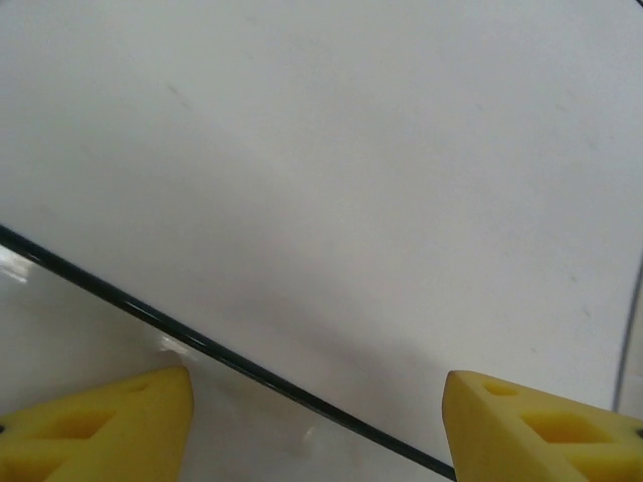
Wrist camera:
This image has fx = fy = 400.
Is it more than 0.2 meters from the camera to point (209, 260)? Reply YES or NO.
NO

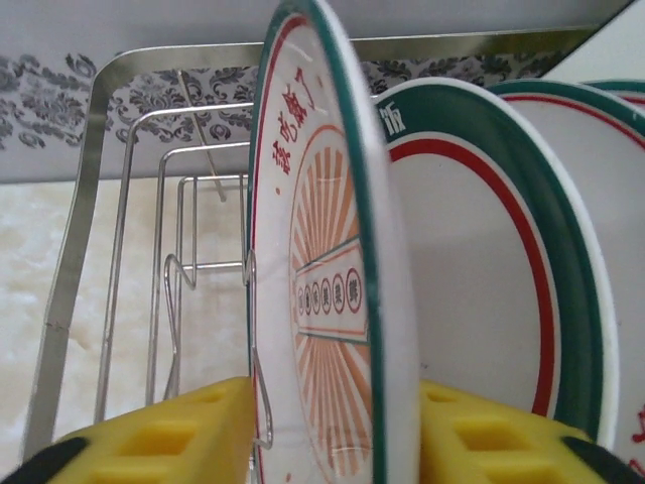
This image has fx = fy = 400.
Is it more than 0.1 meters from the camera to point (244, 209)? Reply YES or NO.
YES

